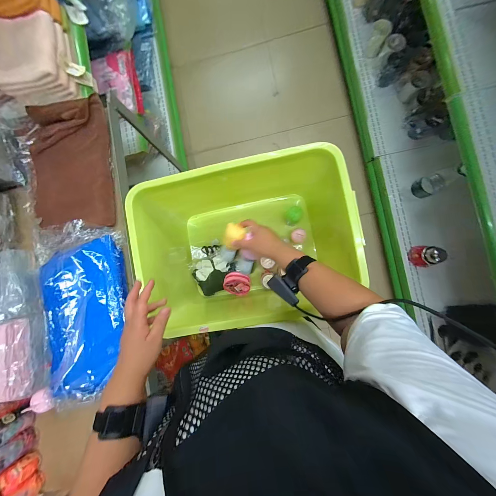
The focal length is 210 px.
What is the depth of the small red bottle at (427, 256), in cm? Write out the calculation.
Edges: (407, 256), (447, 256)
Real size ≈ 17.8 cm
Size in the image = 447 - 407 = 40 px
Distance from the camera = focal length × real size / size in the image = 210 × 17.8 / 40 = 93.5 cm
